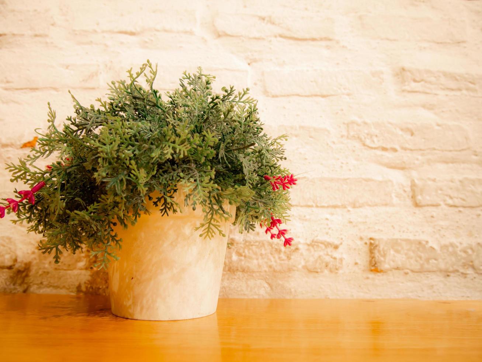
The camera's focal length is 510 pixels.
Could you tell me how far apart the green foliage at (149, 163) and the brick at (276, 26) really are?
Best guess: 14.6 in.
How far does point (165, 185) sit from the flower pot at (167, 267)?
It comes to 3.8 in.
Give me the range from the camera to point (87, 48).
Looks like 31.1 in.
